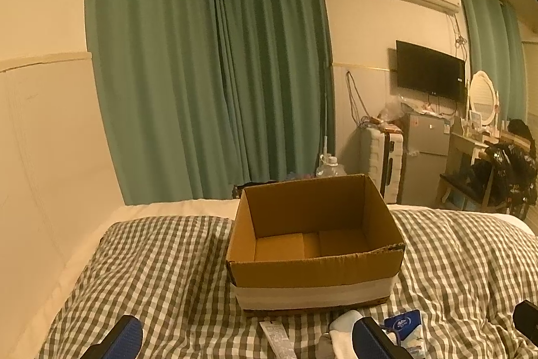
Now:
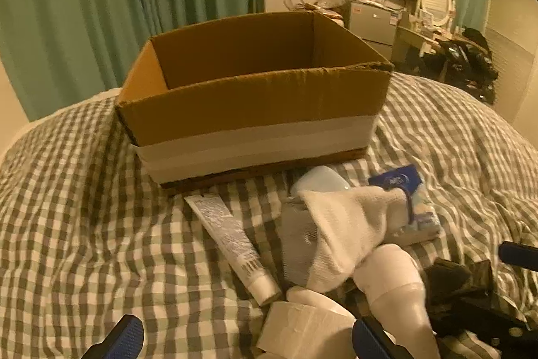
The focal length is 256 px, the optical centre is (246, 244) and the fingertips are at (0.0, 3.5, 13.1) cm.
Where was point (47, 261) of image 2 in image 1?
[151, 339]
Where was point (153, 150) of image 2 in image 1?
[244, 290]
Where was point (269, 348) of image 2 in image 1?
out of view
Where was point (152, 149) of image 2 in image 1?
[244, 290]
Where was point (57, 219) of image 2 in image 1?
[162, 312]
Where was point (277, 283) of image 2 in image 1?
out of view
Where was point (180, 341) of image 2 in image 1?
out of view
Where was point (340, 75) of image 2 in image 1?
[366, 258]
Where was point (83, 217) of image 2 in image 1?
[183, 317]
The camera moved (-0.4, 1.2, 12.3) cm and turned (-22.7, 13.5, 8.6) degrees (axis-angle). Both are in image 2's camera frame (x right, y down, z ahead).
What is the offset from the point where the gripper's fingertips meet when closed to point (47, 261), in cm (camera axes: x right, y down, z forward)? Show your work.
Match in image 1: (151, 339)
Lens distortion: too large to triangulate
Estimated depth ~ 19.2 cm
Right of the camera ~ -19.3 cm
Down from the camera ~ 1.6 cm
Offset = (right, down, depth) - fingertips = (-19.3, 1.6, 19.2) - (0.0, 3.5, 13.1) = (-19.3, -1.9, 6.1) cm
Between the fingers? no
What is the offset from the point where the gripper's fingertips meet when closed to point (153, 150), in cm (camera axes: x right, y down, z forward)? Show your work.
Match in image 1: (244, 290)
Lens distortion: too large to triangulate
Estimated depth ~ 17.9 cm
Right of the camera ~ -7.2 cm
Down from the camera ~ -7.3 cm
Offset = (right, down, depth) - fingertips = (-7.2, -7.3, 17.9) - (0.0, 3.5, 13.1) = (-7.2, -10.8, 4.8) cm
Between the fingers? no
